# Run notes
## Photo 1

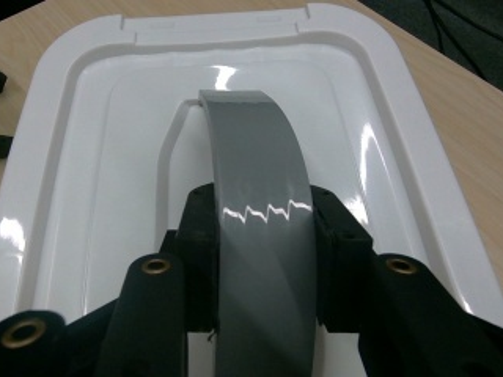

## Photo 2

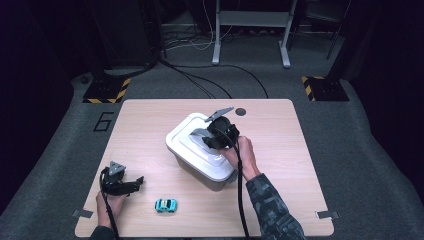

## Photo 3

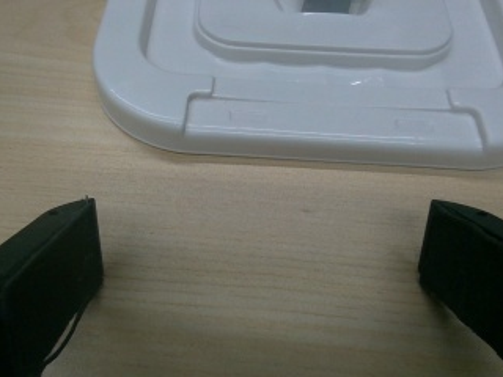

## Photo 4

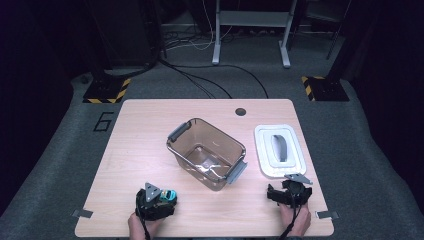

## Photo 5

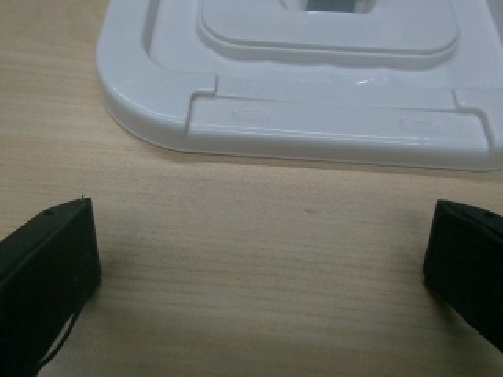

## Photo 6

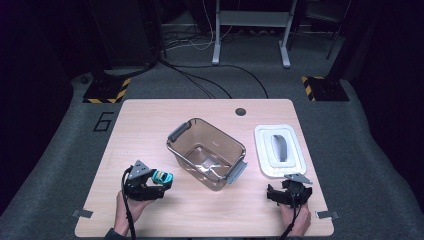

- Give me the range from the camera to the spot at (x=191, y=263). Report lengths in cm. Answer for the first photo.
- 7.3 centimetres
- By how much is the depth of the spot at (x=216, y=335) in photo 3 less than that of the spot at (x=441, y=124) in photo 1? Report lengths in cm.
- 26.3 centimetres
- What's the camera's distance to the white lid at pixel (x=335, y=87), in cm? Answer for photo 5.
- 11.8 centimetres
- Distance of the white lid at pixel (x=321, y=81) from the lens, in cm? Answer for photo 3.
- 12.6 centimetres
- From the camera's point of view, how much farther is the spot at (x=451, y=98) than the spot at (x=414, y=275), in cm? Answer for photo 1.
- 30.1 centimetres
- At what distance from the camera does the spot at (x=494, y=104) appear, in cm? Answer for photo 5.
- 11.4 centimetres
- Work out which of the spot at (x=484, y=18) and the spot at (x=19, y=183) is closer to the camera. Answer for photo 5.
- the spot at (x=19, y=183)
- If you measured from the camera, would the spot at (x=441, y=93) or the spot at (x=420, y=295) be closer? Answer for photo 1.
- the spot at (x=420, y=295)
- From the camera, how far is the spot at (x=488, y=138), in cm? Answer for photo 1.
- 34.8 centimetres
